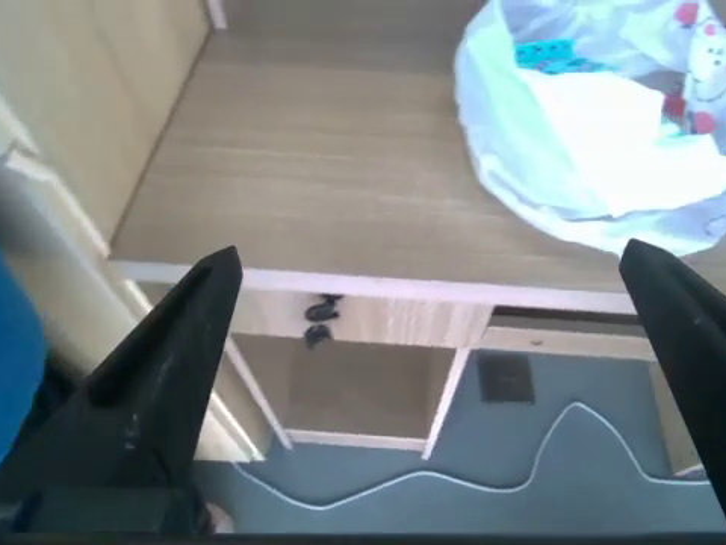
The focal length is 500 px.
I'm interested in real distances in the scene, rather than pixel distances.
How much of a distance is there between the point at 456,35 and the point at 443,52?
41 mm

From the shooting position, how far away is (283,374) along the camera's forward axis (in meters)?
0.829

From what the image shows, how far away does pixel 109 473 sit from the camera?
7.1cm

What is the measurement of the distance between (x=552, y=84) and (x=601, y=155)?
2.40 inches

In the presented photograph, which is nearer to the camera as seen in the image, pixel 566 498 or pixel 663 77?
pixel 663 77

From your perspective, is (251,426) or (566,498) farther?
(566,498)

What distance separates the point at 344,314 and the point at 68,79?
0.276 m

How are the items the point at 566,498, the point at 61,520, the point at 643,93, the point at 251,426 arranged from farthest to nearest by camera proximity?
the point at 566,498 → the point at 251,426 → the point at 643,93 → the point at 61,520

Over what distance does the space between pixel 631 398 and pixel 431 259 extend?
2.878ft

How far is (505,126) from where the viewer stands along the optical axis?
37.6 centimetres

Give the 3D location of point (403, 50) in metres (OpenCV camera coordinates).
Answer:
(0.046, -0.248, 0.557)

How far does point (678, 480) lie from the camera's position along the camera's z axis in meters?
0.941

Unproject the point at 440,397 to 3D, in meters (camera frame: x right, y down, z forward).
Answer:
(0.110, 0.176, 0.688)

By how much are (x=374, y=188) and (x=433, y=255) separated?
0.279ft

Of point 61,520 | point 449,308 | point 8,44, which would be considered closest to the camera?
point 61,520

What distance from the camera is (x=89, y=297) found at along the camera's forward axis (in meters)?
0.430

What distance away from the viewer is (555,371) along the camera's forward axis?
107.2cm

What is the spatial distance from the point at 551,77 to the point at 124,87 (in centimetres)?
33.1

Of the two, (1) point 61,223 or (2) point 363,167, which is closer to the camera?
(1) point 61,223

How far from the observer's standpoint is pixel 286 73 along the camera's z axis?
52.9cm

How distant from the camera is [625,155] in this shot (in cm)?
33.6

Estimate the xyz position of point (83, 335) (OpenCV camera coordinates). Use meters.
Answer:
(-0.274, 0.062, 0.494)

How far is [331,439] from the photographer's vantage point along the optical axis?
3.029 feet
